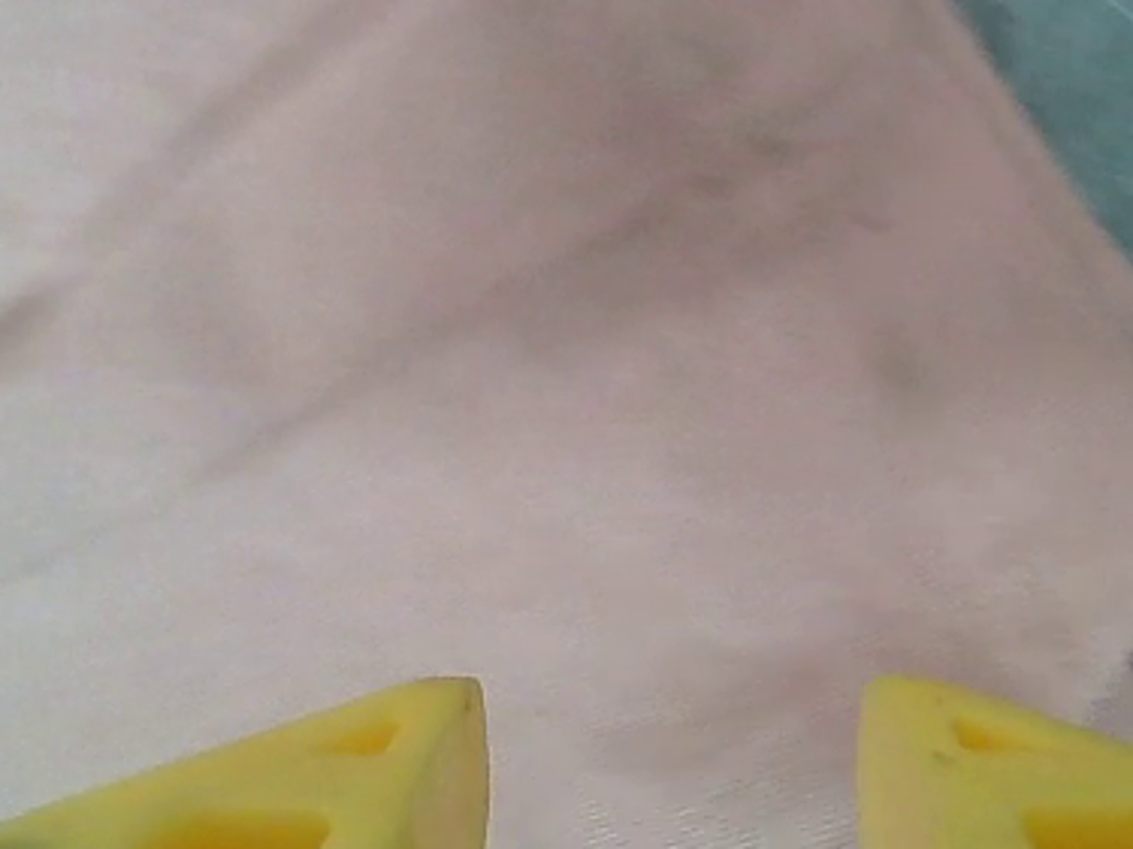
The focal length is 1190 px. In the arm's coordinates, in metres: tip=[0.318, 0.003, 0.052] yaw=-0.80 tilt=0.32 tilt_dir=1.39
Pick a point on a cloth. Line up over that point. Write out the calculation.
Cloth: pixel (364, 173)
Where the gripper would land: (740, 530)
Offset right in the image ≈ -0.042 m
Offset up in the image ≈ 0.040 m
Image right, in the arm's axes = (cos(yaw), sin(yaw)) = (cos(-0.80), sin(-0.80)) = (0.697, -0.717)
Image up, in the arm's axes = (-sin(yaw), cos(yaw)) = (0.717, 0.697)
Move = offset right · image right + offset up · image up = -0.042 · (0.697, -0.717) + 0.040 · (0.717, 0.697) = (-0.001, 0.058) m
New position = tip + move = (0.318, 0.003) + (-0.001, 0.058) = (0.317, 0.061) m
Distance to move = √((-0.001)² + 0.058²) = 0.058 m
Lined up to begin with (within 0.02 m)? 0.058 ≥ 0.02, so no
